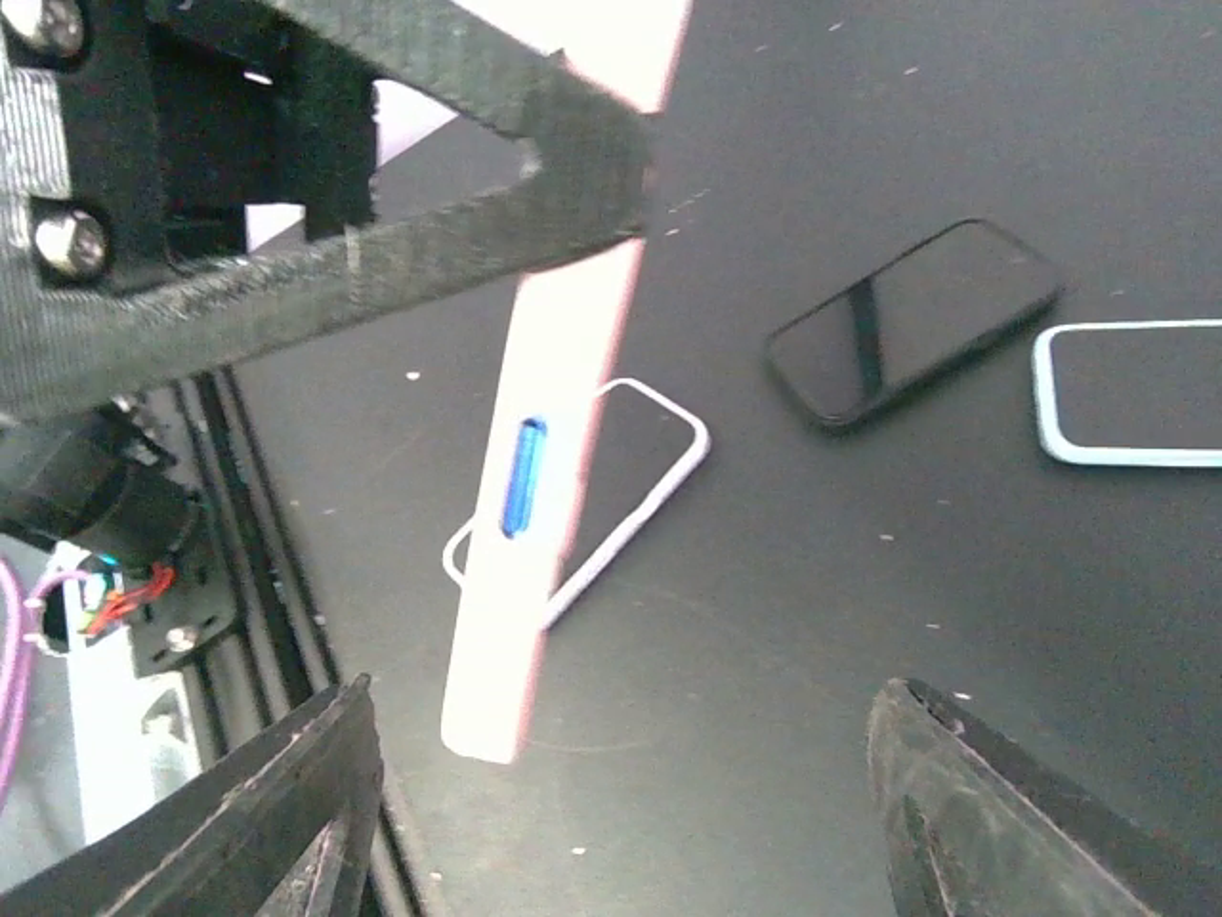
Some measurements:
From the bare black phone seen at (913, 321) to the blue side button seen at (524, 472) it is 0.351 meters.
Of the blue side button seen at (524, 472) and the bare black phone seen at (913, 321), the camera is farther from the bare black phone.
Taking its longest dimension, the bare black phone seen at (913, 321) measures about 0.156 meters.
